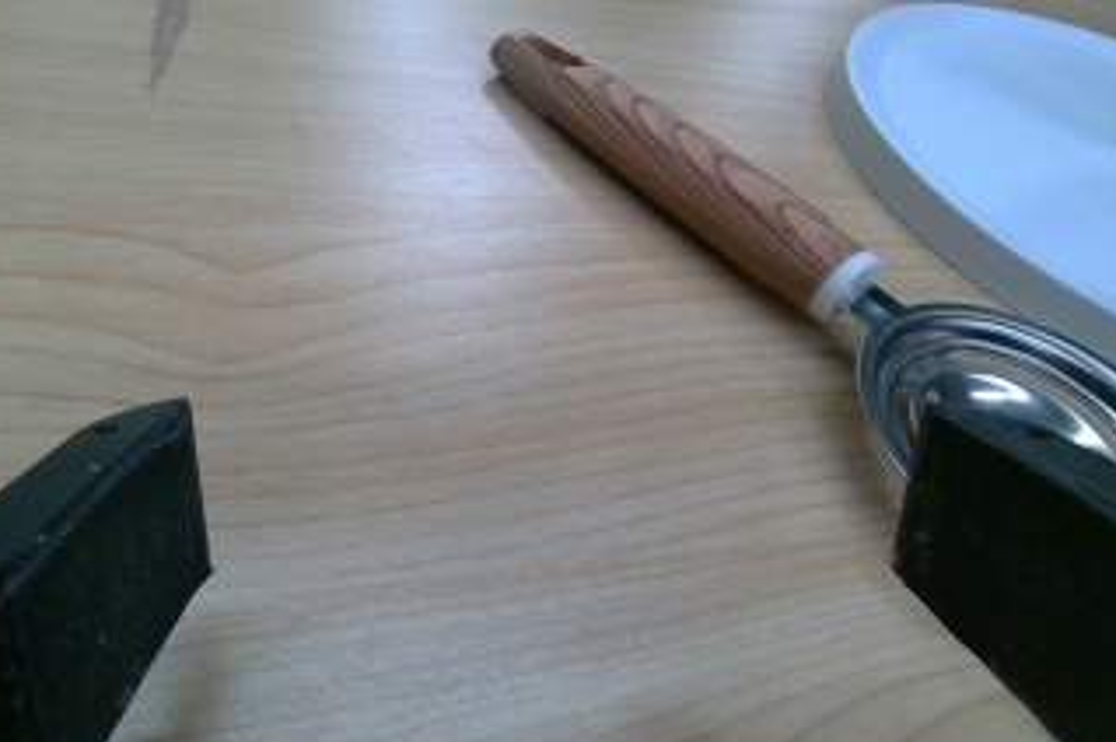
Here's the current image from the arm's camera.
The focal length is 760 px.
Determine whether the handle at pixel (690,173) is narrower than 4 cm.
Yes
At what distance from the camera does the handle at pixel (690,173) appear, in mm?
About 181 mm
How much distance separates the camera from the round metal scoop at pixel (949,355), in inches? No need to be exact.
About 6 in
